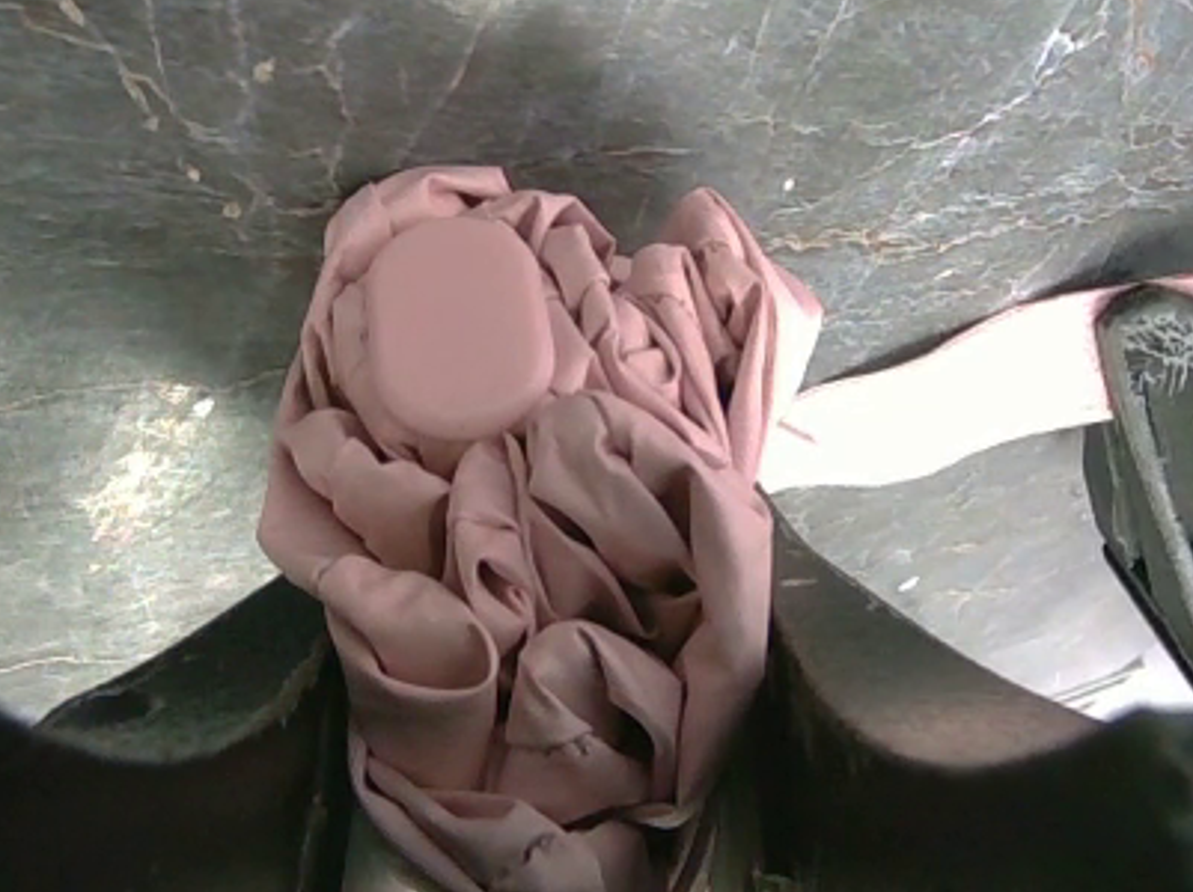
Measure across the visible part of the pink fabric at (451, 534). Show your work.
Physical size ≈ 4.2 cm
Edges: (266, 504), (769, 586)
Size in pixels = sqrt((769 - 266)^2 + (586 - 504)^2) = 510 px
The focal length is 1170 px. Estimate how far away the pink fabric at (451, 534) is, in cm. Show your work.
Depth = focal length * physical size / size in pixels = 1170 * 4.2 / 510 = 9.6 cm
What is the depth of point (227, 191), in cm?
10.1
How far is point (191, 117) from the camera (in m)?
0.093
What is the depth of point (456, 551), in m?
0.091
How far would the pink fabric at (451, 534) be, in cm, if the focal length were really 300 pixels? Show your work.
Depth = focal length * physical size / size in pixels = 300 * 4.2 / 510 = 2.5 cm
